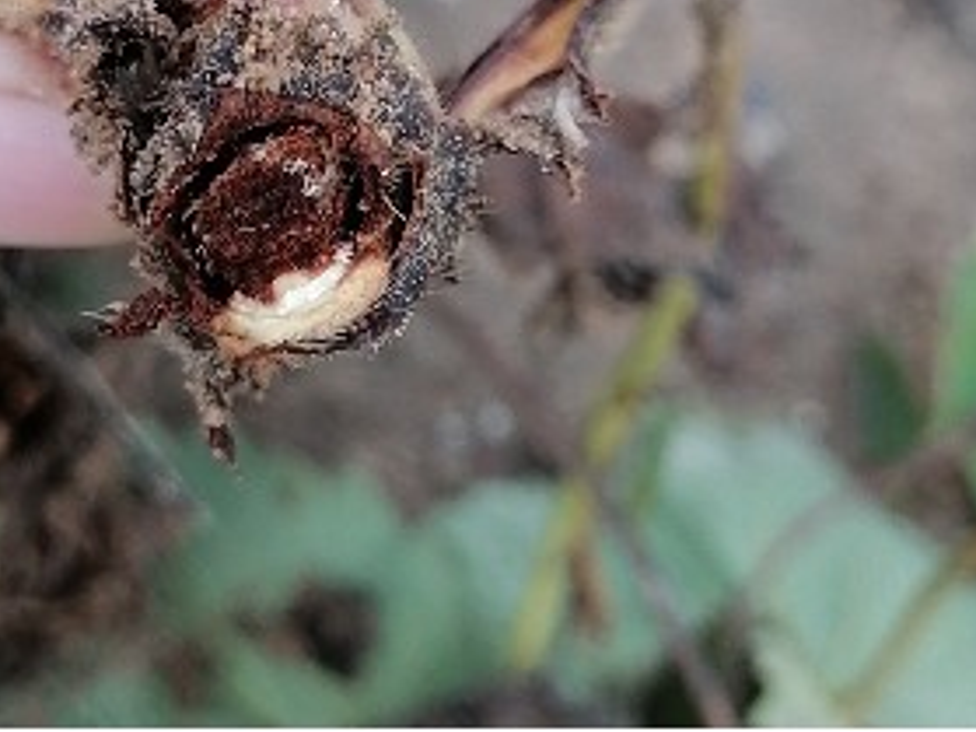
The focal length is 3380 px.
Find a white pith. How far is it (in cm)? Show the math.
Position in the image: (306, 302)
Endpoints: (225, 334), (383, 271)
Size in pixels = √((383 − 225)² + (334 − 271)²) = 170 px
Physical size ≈ 1.1 cm
Distance from the camera = focal length × physical size ÷ size in pixels = 3380 × 1.1 ÷ 170 = 21.9 cm
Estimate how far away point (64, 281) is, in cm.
34.9
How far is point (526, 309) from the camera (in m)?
0.380
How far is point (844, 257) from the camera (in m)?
0.385
